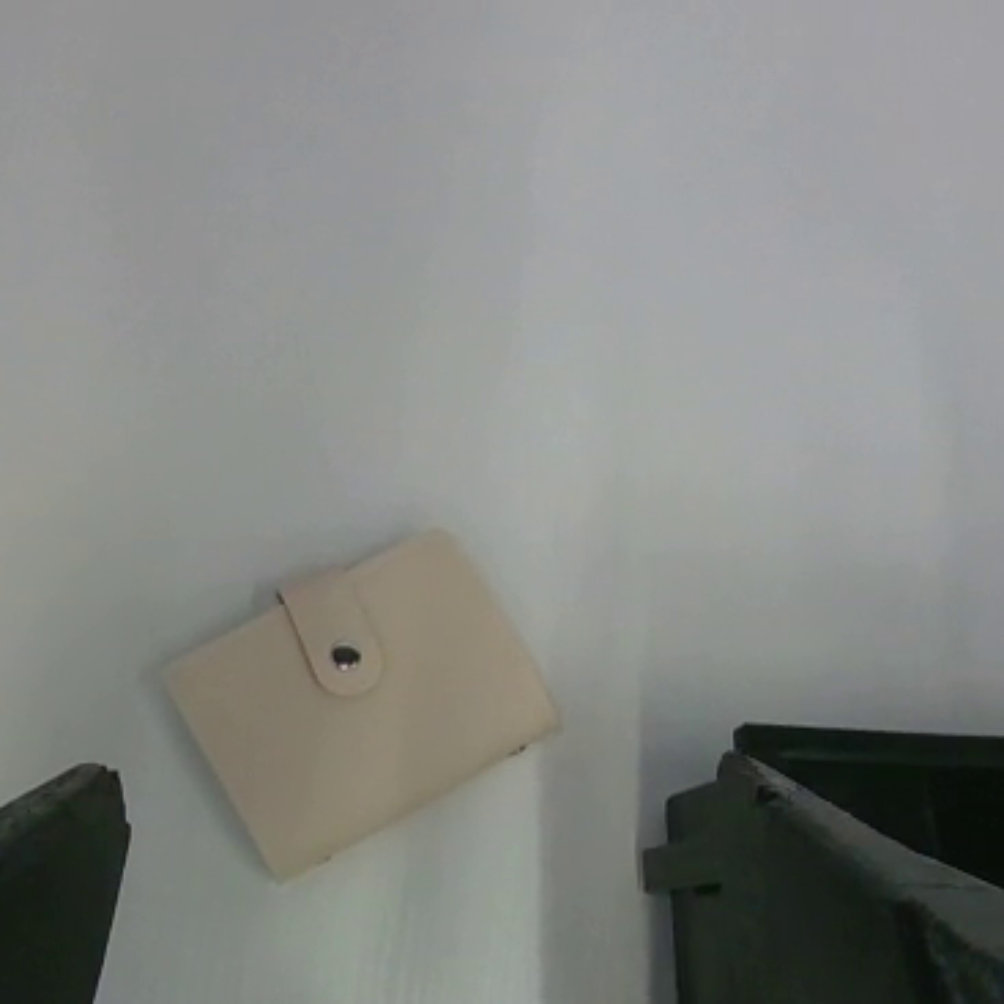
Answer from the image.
Of the table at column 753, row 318 and the holder, which has the smaller depth? Answer in a sentence.
=> Out of the table and the holder, closest to the camera is the holder.
Planning a pinch grasp on the holder: how wide is it? Answer in a sentence.
=> The breadth of the holder is about 107 mm.
